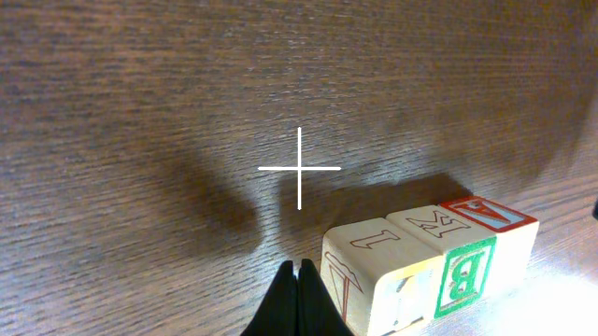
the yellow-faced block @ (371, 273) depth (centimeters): 9.3
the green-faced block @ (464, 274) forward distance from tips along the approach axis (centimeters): 1.2
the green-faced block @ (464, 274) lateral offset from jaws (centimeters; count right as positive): 6.2
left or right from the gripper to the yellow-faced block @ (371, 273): right
